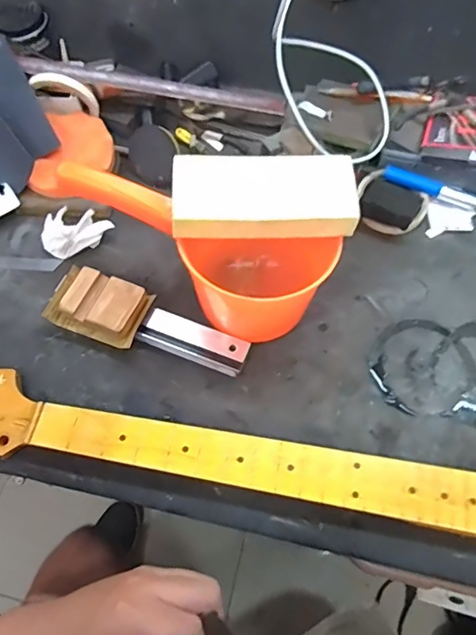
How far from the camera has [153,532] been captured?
46.11 inches

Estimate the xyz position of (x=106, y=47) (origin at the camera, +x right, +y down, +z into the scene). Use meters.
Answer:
(-0.186, -0.383, 0.689)

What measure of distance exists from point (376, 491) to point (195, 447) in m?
0.176

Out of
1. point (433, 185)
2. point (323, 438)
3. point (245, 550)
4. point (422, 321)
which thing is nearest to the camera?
point (323, 438)

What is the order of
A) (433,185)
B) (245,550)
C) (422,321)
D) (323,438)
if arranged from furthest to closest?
(245,550)
(433,185)
(422,321)
(323,438)

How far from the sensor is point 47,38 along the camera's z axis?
0.673 m

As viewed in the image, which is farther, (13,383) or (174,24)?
(174,24)

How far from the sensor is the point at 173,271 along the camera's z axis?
57.8cm

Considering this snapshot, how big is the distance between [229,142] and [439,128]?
27.7cm

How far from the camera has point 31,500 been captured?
1.188 meters

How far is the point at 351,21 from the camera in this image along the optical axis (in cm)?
60.7

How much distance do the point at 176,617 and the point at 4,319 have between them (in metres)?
0.379

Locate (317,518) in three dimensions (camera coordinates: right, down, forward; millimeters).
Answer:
(77, 193, 466)

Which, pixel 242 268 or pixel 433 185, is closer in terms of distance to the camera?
pixel 242 268

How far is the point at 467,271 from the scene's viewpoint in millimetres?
599

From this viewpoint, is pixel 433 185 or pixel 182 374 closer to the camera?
pixel 182 374

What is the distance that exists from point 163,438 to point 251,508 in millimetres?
109

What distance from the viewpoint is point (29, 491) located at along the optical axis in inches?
47.00

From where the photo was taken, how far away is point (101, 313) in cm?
51.6

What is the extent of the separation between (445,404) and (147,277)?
36.7 centimetres

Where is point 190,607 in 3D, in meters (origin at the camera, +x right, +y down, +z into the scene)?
(-0.033, 0.203, 0.341)

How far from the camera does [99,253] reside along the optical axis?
1.965ft

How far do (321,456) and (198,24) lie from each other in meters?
0.574
